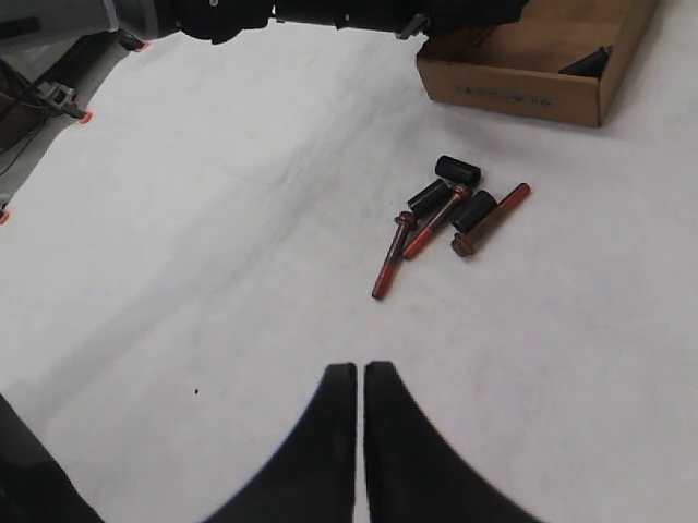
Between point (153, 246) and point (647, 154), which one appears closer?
point (647, 154)

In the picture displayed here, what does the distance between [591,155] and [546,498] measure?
0.24 m

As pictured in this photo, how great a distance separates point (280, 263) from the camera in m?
0.47

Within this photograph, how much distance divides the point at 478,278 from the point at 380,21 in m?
0.20

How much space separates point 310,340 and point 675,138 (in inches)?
11.87

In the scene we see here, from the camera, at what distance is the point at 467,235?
40.3 centimetres

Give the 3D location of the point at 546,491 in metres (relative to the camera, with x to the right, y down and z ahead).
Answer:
(0.110, 0.146, 0.313)

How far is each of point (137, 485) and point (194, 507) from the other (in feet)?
0.20

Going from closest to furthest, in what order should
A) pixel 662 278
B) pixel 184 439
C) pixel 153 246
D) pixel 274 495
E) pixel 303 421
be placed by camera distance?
pixel 274 495 < pixel 303 421 < pixel 662 278 < pixel 184 439 < pixel 153 246

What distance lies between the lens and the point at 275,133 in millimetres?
559

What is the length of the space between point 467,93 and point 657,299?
0.22 meters

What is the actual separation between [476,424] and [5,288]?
1.802 feet

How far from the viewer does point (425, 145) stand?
463 mm

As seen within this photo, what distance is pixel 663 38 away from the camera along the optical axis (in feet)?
1.38

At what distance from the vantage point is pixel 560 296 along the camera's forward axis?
0.36m

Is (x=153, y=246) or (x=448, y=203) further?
(x=153, y=246)

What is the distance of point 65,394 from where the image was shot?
1.648ft

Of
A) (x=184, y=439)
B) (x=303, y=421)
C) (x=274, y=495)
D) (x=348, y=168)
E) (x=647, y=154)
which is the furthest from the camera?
(x=348, y=168)

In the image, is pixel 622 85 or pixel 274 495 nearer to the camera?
pixel 274 495

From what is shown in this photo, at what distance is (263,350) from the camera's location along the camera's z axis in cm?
43.3

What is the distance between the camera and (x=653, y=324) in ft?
1.09

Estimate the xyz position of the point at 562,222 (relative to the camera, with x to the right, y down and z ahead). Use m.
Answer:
(0.146, -0.012, 0.383)

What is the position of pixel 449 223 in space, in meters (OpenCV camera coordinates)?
(0.073, -0.012, 0.421)
